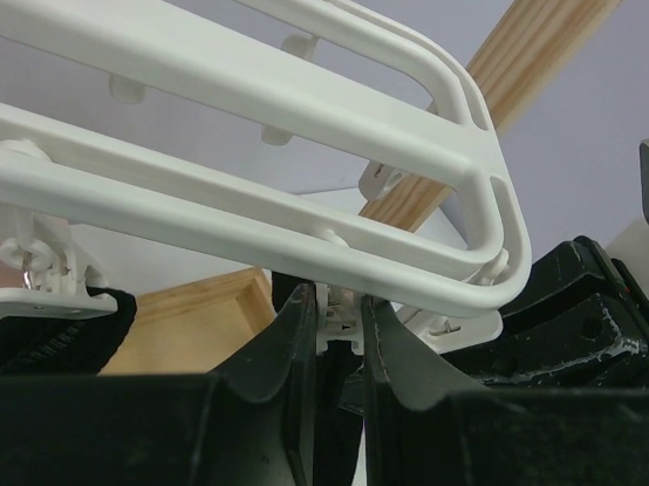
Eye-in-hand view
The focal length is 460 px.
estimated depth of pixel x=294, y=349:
0.091 m.
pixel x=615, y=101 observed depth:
0.717 m.
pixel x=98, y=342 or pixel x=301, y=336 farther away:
Pixel x=98, y=342.
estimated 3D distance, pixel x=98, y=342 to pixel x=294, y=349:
0.088 m.
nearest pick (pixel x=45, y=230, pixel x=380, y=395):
Pixel x=380, y=395.
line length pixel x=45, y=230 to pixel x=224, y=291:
0.488 m.
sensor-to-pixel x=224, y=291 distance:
0.596 m.
